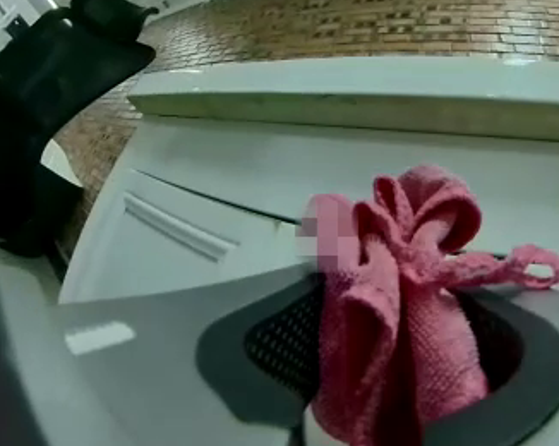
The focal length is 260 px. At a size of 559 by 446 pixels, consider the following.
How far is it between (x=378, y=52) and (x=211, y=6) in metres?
2.091

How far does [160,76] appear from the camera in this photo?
1.192 feet

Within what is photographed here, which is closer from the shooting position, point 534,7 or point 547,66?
point 547,66

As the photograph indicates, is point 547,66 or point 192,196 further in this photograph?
point 192,196

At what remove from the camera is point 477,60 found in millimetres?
124

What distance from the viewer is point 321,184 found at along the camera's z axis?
0.705ft

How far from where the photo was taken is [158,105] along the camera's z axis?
37.1 centimetres

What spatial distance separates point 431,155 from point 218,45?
1.806m

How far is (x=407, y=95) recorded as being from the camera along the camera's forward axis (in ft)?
0.492

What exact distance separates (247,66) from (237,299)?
0.838ft

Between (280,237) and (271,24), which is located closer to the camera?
(280,237)

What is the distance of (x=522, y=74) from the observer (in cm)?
10.3

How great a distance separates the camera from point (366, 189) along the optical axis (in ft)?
0.628

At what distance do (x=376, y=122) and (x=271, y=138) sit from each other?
0.111 meters

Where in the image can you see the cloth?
(403, 326)

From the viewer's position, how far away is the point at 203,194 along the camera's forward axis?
0.288 m

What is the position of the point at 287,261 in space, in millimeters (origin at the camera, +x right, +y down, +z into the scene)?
(5, 29, 212)

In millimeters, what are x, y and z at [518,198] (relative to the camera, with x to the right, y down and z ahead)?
(156, -5, 126)
